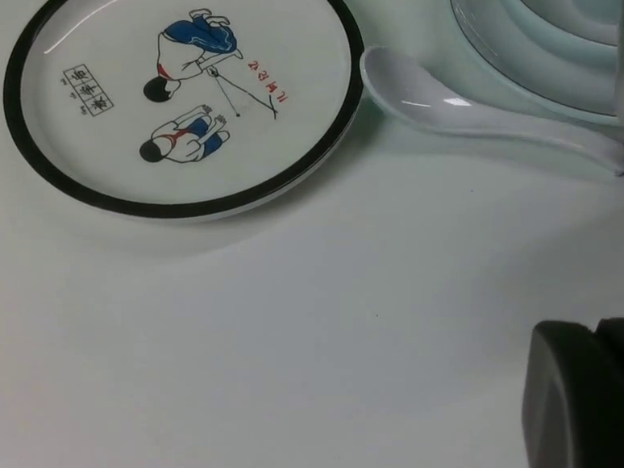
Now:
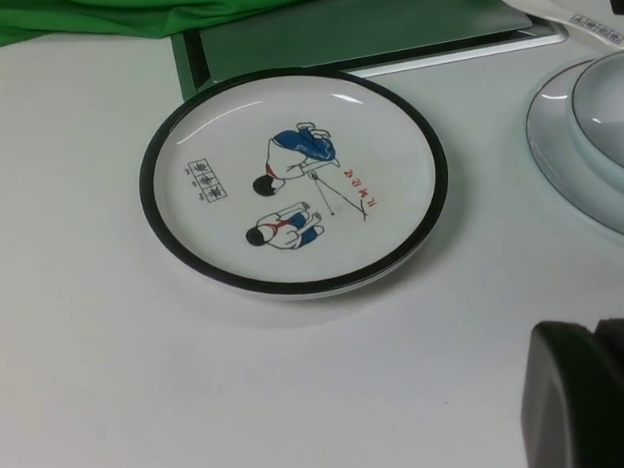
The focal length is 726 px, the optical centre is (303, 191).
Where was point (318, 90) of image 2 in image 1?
out of view
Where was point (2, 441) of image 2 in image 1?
out of view
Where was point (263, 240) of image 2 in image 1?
[160, 154]
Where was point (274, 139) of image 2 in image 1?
[164, 33]
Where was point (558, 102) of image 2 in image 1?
out of view
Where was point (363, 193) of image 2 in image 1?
[271, 87]
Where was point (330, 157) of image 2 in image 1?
[232, 48]
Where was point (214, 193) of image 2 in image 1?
[99, 104]
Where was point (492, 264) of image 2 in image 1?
[421, 152]
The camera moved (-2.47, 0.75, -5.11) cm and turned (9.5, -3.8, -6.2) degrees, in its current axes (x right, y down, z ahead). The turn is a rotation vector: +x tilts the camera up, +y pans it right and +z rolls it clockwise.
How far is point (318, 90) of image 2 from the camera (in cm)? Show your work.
In image 1: out of view, so can't triangulate
Depth by eye ≈ 48.1 cm
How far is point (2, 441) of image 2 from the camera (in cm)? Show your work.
In image 1: out of view, so can't triangulate
Depth by eye ≈ 35.2 cm
